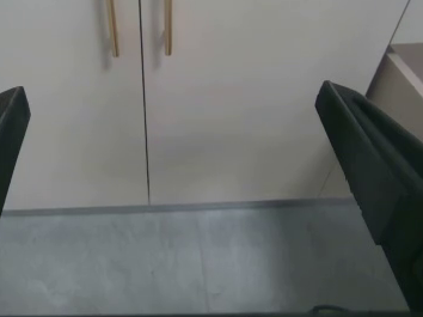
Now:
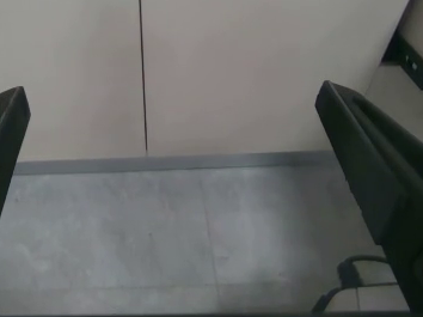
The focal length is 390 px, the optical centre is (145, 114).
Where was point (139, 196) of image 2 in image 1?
[142, 236]
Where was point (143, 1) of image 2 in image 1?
[146, 93]
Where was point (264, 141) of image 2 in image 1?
[251, 192]
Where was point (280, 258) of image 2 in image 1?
[264, 295]
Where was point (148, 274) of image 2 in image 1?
[151, 309]
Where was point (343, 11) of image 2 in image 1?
[313, 97]
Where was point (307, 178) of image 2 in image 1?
[291, 219]
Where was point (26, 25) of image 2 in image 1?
[49, 111]
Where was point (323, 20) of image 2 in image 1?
[297, 104]
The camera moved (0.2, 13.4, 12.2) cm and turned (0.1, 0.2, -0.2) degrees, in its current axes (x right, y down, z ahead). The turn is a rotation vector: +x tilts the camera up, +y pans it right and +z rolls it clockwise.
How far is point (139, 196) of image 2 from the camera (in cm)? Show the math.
Same point in image 1: (142, 236)
Lens distortion: small
Corrected for the turn = (142, 236) rotated by (-0.1, -0.2, 0.2) degrees = (140, 237)
Shift in y = 237 - 196 = 41 px
Pixels from centre = 237 - 114 = 123 px
Depth = (focal length * move down - pixels from centre * move ahead) / shift = (390 * 13.4 - 123 * 12.2) / 41 = (5226 - 1500.6) / 41 = 3725.4 / 41 = 90.9 cm
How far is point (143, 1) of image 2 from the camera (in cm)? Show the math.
Same point in image 1: (146, 93)
Lens distortion: small
Corrected for the turn = (146, 93) rotated by (-0.1, -0.2, 0.2) degrees = (145, 94)
Shift in y = 94 - 1 = 93 px
Pixels from centre = 94 - 114 = -20 px
Depth = (focal length * move down - pixels from centre * move ahead) / shift = (390 * 13.4 - (-20) * 12.2) / 93 = (5226 - (-244)) / 93 = 5470 / 93 = 58.8 cm
